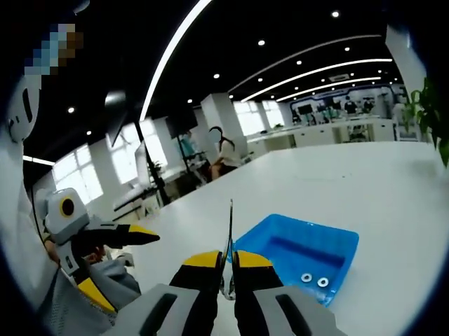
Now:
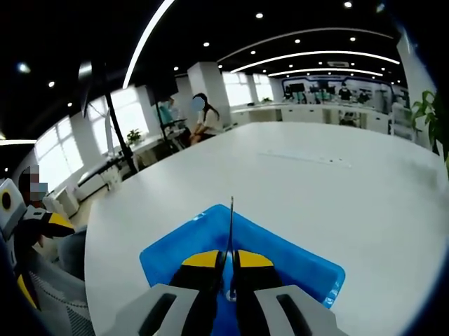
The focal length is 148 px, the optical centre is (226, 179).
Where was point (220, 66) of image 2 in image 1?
[231, 96]
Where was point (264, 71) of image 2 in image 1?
[272, 97]
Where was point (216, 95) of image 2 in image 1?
[230, 126]
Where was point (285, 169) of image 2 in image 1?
[307, 188]
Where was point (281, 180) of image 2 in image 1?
[306, 197]
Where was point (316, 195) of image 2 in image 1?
[333, 203]
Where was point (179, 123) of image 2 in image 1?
[201, 155]
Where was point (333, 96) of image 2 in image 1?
[340, 111]
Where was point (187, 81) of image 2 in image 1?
[202, 114]
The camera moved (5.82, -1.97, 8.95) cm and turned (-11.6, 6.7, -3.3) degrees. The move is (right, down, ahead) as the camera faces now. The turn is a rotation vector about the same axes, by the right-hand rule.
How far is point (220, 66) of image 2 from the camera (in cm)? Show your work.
In image 1: (231, 96)
Lens distortion: too large to triangulate
Estimated depth ≈ 391.3 cm
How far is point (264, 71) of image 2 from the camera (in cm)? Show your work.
In image 1: (272, 97)
Lens distortion: too large to triangulate
Estimated depth ≈ 488.6 cm
